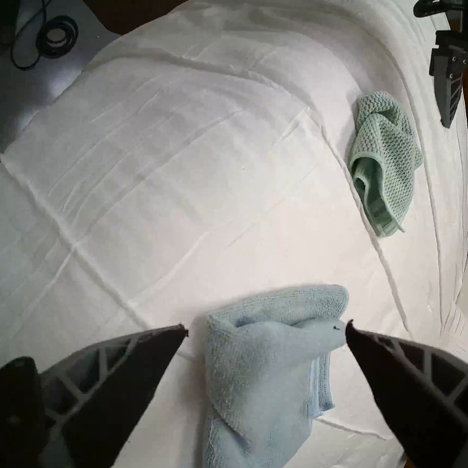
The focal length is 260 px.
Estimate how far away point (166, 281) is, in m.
0.162
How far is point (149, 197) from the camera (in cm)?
17.2
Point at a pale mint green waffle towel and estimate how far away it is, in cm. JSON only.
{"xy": [376, 155], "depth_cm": 23.3}
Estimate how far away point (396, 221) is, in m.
0.291
